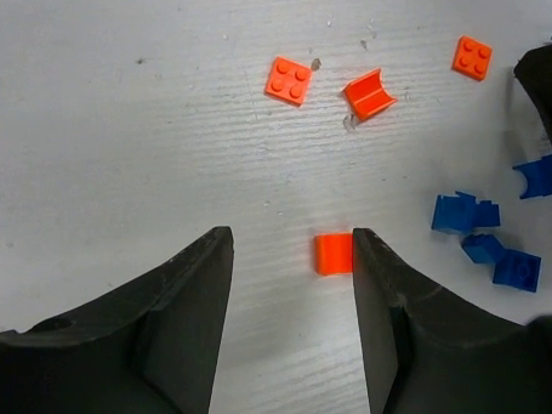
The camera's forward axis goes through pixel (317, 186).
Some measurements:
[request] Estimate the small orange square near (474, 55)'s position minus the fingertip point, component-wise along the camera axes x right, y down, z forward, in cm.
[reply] (7.9, -7.7, 6.9)
